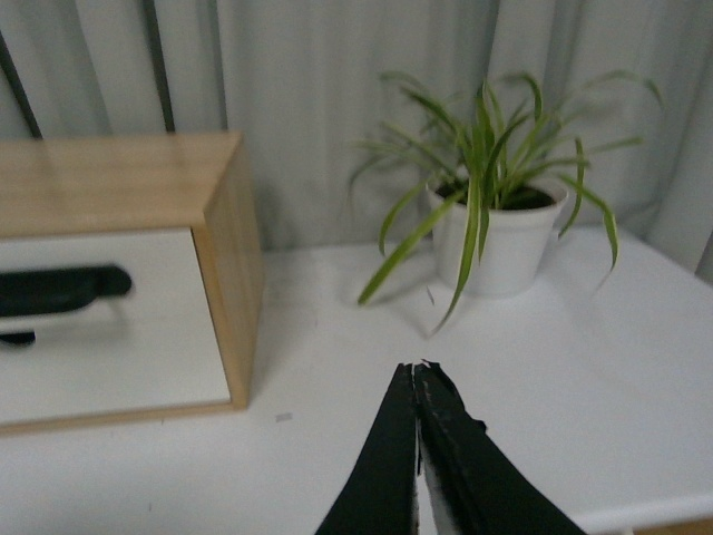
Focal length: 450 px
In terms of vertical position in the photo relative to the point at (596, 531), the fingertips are further up.
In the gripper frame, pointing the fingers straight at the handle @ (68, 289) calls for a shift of 22cm left and 10cm down.
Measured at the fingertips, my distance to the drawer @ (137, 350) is 34cm.
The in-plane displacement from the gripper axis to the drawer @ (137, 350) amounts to 20cm left and 18cm down.
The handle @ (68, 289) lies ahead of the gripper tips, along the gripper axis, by 19cm.
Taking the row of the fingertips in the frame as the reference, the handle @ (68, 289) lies above it.
